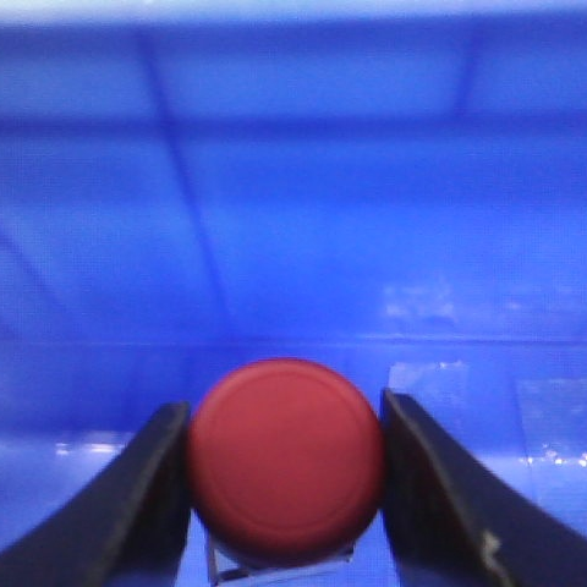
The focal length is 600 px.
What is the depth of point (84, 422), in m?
0.237
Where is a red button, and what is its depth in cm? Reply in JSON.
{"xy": [286, 440], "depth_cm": 10.1}
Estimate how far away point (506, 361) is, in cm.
23.8
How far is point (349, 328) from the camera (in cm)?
23.1
